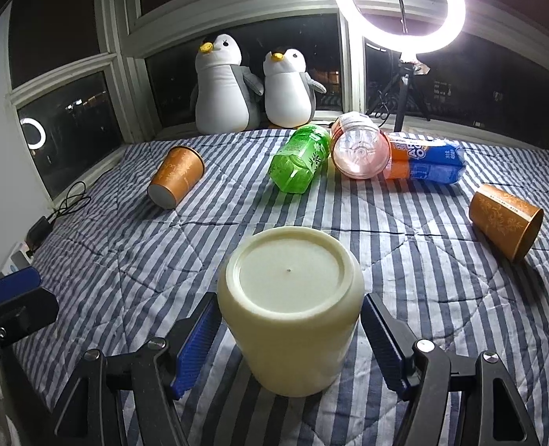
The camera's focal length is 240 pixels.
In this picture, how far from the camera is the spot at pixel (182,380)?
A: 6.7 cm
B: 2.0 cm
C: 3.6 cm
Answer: A
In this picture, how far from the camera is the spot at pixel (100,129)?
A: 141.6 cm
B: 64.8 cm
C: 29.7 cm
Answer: B
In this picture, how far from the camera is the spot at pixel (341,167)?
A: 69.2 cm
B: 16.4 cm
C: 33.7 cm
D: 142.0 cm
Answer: C
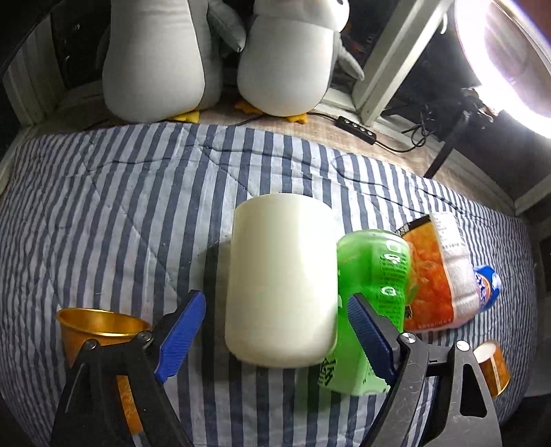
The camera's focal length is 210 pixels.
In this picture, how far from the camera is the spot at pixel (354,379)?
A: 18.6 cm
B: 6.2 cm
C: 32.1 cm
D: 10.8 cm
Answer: D
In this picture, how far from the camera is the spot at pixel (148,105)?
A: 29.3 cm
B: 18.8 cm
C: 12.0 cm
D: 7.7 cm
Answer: B
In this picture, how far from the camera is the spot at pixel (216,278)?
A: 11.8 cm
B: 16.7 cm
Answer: B
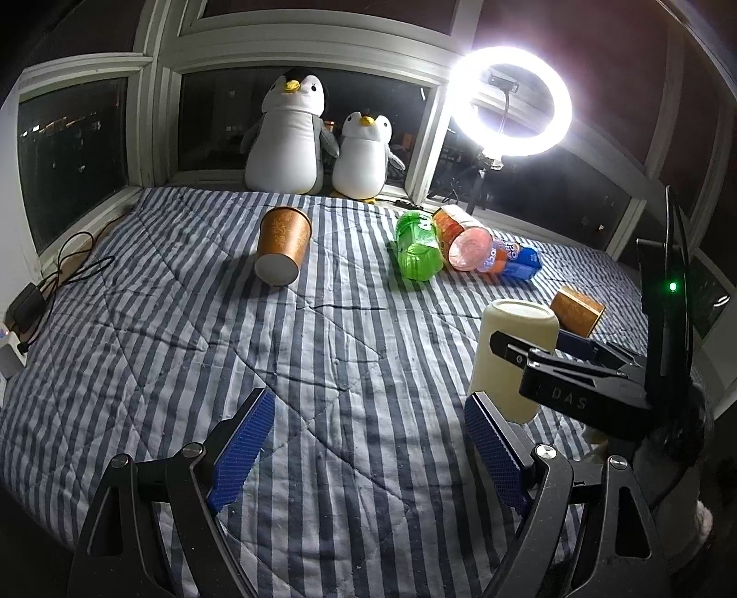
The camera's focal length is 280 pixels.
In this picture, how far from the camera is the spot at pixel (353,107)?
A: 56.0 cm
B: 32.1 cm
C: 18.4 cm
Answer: A
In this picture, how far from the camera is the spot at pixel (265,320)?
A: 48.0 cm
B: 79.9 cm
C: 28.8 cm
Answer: C
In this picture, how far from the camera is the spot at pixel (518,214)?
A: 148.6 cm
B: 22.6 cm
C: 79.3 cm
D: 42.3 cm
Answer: C
